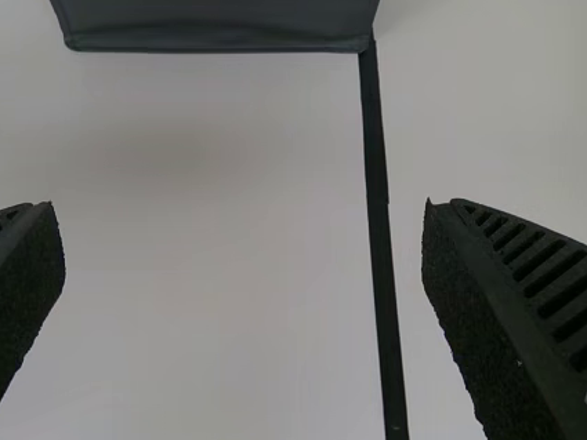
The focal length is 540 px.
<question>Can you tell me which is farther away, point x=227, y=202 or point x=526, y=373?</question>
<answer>point x=227, y=202</answer>
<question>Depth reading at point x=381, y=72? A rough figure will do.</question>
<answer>52 centimeters</answer>
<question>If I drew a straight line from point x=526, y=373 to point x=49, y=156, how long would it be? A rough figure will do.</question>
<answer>47 centimeters</answer>
